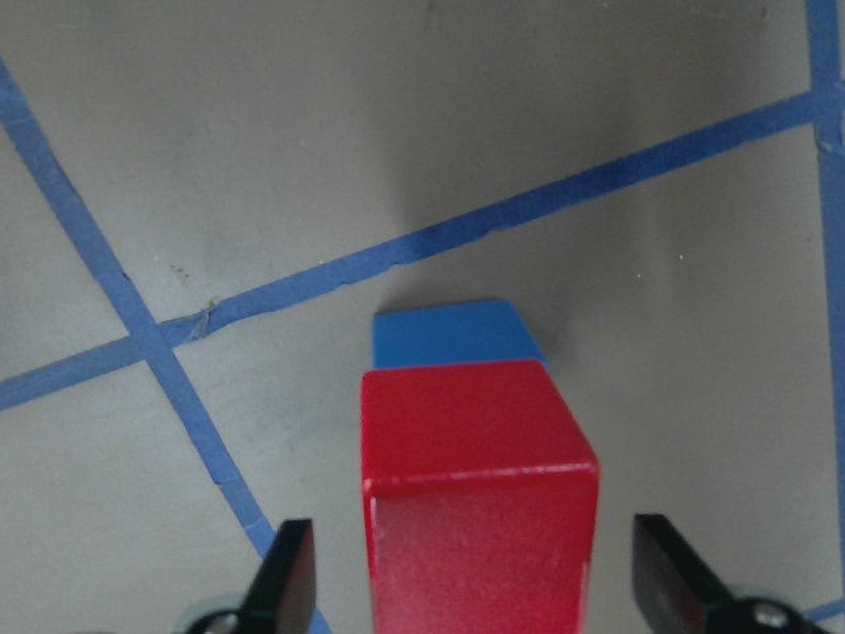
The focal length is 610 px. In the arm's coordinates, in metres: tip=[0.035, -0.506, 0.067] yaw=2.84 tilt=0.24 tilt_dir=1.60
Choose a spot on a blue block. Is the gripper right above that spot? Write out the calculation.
Blue block: at (479, 330)
Spot straight below the gripper: (470, 538)
Error right in the image ≈ 0.009 m
Error up in the image ≈ 0.041 m
Image right, in the arm's axes = (cos(yaw), sin(yaw)) = (cos(2.84), sin(2.84)) = (-0.955, 0.297)
Image up, in the arm's axes = (-sin(yaw), cos(yaw)) = (-0.297, -0.955)
Move = error right × image right + error up × image up = 0.009 × (-0.955, 0.297) + 0.041 × (-0.297, -0.955) = (-0.021, -0.036) m
Target = tip + move = (0.035, -0.506) + (-0.021, -0.036) = (0.014, -0.542) m
Length of the move = √((-0.021)² + (-0.036)²) = 0.042 m
Lined up (within 0.02 m)? 0.042 ≥ 0.02, so no
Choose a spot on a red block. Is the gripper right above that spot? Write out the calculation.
Red block: at (479, 468)
Spot straight below the gripper: (470, 538)
Error right in the image ≈ -0.002 m
Error up in the image ≈ 0.038 m
Image right, in the arm's axes = (cos(yaw), sin(yaw)) = (cos(2.84), sin(2.84)) = (-0.955, 0.297)
Image up, in the arm's axes = (-sin(yaw), cos(yaw)) = (-0.297, -0.955)
Move = error right × image right + error up × image up = -0.002 × (-0.955, 0.297) + 0.038 × (-0.297, -0.955) = (-0.009, -0.037) m
Target = tip + move = (0.035, -0.506) + (-0.009, -0.037) = (0.026, -0.543) m
Length of the move = √((-0.009)² + (-0.037)²) = 0.038 m
Lined up (within 0.02 m)? 0.038 ≥ 0.02, so no
